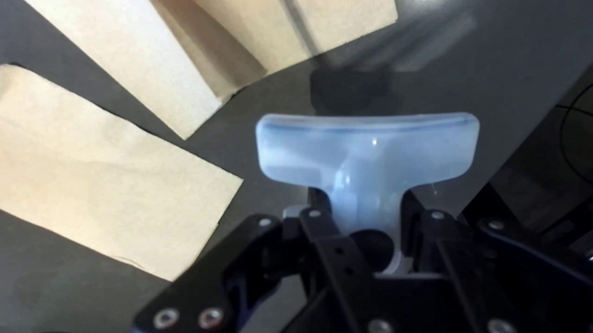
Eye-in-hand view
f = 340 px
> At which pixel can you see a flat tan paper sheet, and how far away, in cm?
(106, 180), 25.0cm
